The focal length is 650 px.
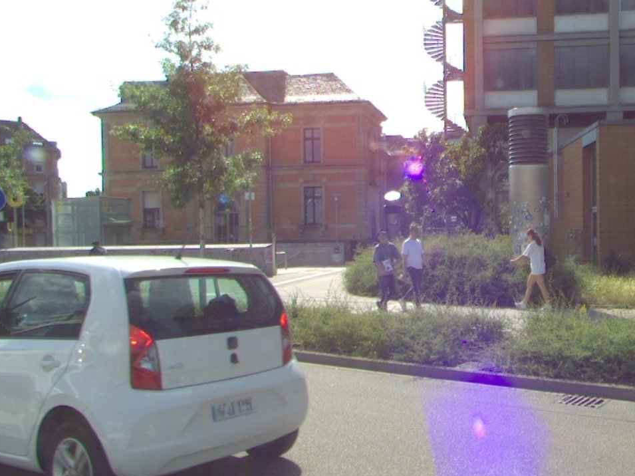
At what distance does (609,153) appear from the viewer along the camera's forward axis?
19.9 metres

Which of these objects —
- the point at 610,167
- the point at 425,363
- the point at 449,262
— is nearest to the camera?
the point at 425,363

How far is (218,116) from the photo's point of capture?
1256 centimetres

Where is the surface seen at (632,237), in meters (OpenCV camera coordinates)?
(10.09, -0.06, 19.66)

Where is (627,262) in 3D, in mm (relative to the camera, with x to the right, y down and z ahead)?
(9941, 751, 19646)

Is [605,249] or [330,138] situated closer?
[605,249]

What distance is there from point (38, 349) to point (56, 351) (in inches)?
7.0

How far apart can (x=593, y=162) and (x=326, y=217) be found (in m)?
26.7

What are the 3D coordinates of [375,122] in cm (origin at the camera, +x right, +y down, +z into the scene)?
(451, -846, 5010)

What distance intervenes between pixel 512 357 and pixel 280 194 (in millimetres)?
41337

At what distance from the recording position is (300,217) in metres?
48.0

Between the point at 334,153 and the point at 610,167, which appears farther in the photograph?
the point at 334,153

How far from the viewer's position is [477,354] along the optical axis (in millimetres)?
8257

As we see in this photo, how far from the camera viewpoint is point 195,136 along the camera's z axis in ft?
41.5

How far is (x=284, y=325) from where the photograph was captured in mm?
4708

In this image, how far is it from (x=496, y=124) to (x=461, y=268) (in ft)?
53.0

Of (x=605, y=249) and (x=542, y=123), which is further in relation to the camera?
(x=605, y=249)

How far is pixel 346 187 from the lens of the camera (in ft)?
154

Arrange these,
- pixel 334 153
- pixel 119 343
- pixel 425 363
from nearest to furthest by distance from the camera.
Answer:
pixel 119 343 < pixel 425 363 < pixel 334 153

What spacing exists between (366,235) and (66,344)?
141 ft

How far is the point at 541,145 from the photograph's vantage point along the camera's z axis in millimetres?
14227

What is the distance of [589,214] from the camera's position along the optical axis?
22.4 m

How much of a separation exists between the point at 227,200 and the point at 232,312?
27.5ft
